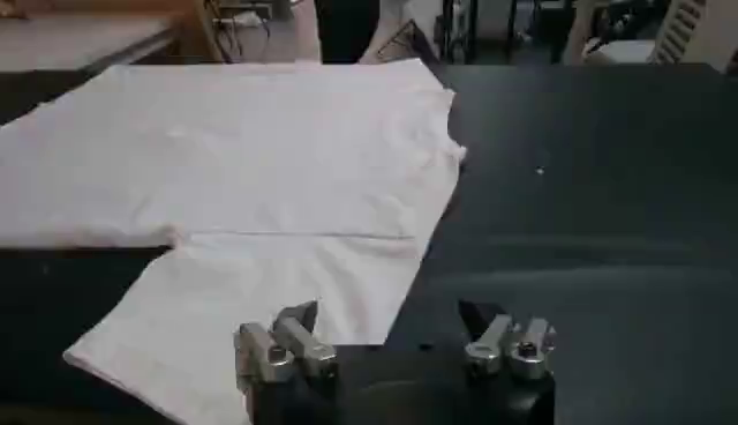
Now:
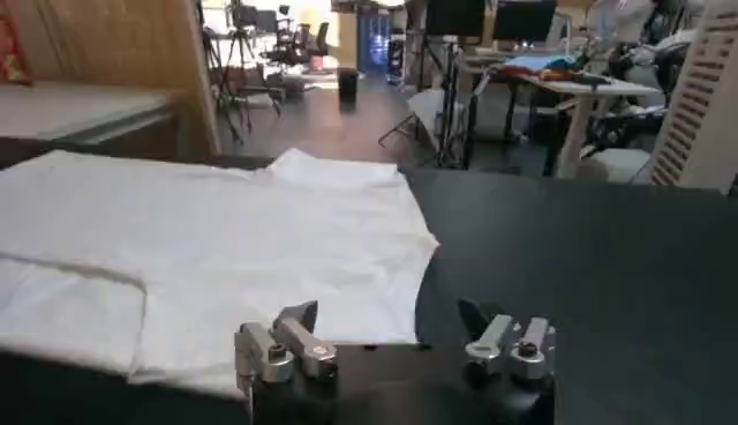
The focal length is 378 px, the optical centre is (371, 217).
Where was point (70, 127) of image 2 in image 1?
[89, 56]
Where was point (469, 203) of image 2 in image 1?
[480, 91]
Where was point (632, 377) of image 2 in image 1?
[610, 198]
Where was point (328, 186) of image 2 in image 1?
[351, 87]
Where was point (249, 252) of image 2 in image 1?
[300, 142]
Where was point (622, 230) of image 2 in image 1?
[614, 102]
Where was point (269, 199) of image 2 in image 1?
[302, 101]
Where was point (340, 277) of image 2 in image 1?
[380, 153]
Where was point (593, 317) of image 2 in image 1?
[584, 165]
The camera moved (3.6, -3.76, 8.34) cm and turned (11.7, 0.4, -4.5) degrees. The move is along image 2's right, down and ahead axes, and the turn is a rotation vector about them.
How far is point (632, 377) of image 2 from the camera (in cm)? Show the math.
In image 1: (610, 198)
Lens distortion: small
Without the rotation = (610, 198) rotated by (-11.7, -0.4, 4.5) degrees = (608, 295)
Parallax in y = 295 - 377 = -82 px
Pixels from centre = 295 - 217 = 78 px
Depth = (focal length · move down - pixels from centre · move ahead) / parallax = (378 · (-3.76) - 78 · 8.34) / (-82) = (-1421.28 - 650.52) / (-82) = -2071.8 / (-82) = 25.3 cm
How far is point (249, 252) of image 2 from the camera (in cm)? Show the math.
In image 1: (300, 142)
Lens distortion: small
Without the rotation = (300, 142) rotated by (-11.7, -0.4, 4.5) degrees = (302, 215)
Parallax in x = 302 - 249 = 53 px
Pixels from centre = 302 - 371 = -69 px
Depth = (focal length · move right - pixels from centre · move ahead) / parallax = (378 · 3.6 - (-69) · 8.34) / 53 = (1360.8 - (-575.46)) / 53 = 1936.26 / 53 = 36.5 cm
